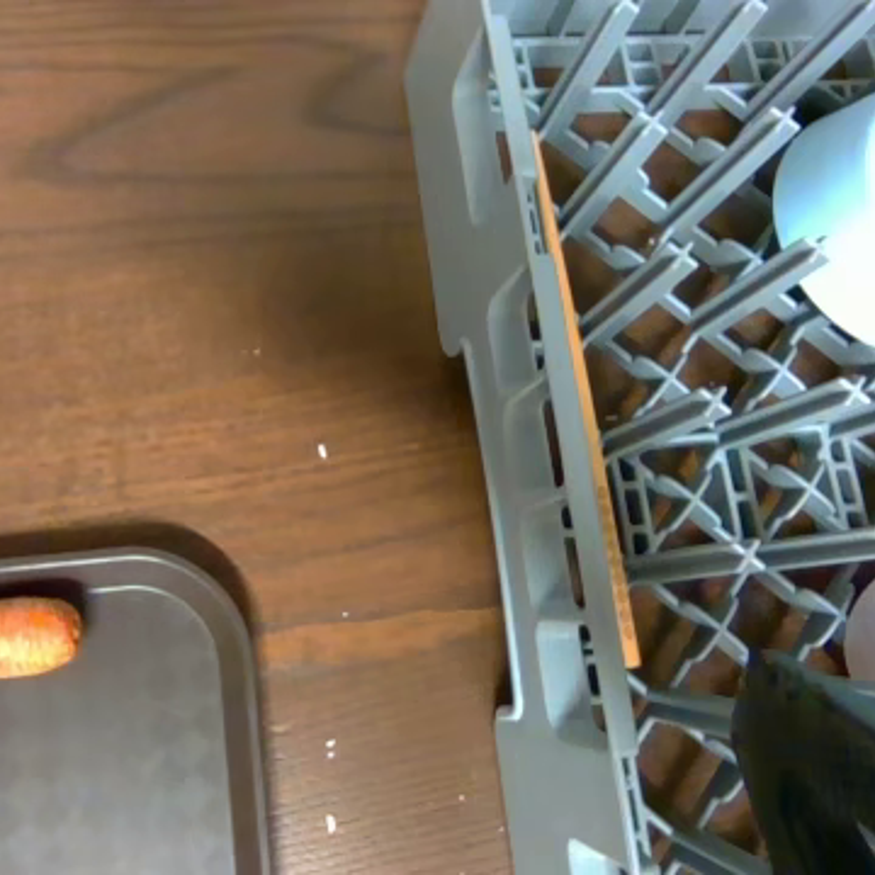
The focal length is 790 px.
<question>Looking down the gripper's axis, how far ahead of the tips is the orange carrot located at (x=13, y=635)? A rough figure will do. Write numbers in words.</question>
<answer>Sixteen centimetres.</answer>
<question>What is the Euclidean distance from the gripper fingertips to the grey rack located at (x=822, y=463)? A rough figure will do. Write numbers in words.</question>
<answer>Thirty-three centimetres.</answer>
<question>What lateral correction lines the TCP up with the orange carrot? A rough figure will do. Write numbers in words.</question>
<answer>Left by twelve centimetres.</answer>
